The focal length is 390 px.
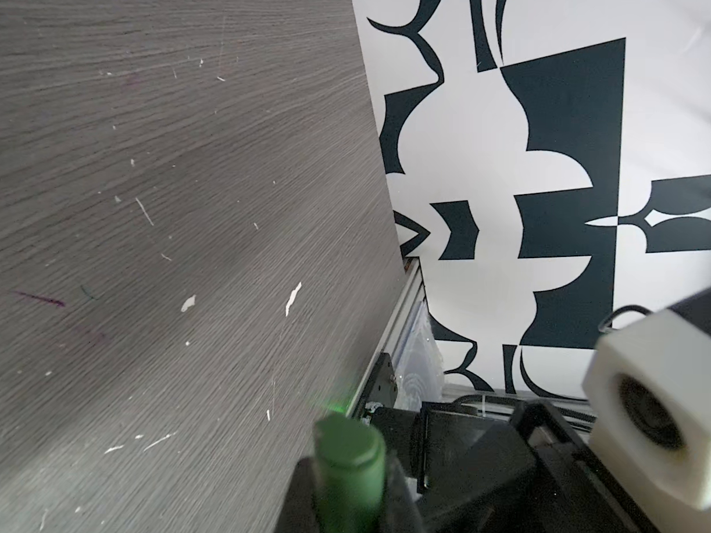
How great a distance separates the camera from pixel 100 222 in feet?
0.617

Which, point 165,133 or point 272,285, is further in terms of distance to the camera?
point 272,285

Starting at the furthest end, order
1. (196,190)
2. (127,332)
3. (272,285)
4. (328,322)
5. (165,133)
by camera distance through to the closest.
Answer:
(328,322)
(272,285)
(196,190)
(165,133)
(127,332)

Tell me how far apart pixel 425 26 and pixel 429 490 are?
52.9cm

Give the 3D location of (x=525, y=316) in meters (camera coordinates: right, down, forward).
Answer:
(0.283, 0.078, 0.661)

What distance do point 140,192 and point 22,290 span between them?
7.2cm

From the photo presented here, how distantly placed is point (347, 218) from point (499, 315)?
1.216 feet

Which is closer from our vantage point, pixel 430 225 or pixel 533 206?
pixel 533 206

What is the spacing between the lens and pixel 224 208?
26.6cm

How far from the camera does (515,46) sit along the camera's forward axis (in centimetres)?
49.1

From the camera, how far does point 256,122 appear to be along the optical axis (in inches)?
11.79

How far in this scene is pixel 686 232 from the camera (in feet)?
1.713

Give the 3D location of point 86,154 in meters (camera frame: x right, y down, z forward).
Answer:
(-0.130, -0.050, 0.182)

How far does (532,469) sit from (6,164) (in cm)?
23.4

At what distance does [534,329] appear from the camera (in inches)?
26.26

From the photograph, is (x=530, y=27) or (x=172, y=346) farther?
(x=530, y=27)

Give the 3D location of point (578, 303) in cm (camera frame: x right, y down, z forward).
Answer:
(34.5, 5.4, 61.8)

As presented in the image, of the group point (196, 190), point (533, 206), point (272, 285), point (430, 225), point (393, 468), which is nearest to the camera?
point (393, 468)

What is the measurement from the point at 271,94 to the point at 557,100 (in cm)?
37.8

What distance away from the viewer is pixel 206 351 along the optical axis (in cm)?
24.8

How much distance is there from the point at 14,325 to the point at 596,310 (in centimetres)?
68.7

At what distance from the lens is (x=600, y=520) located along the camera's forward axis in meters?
0.130

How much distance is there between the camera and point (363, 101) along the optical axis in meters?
0.489
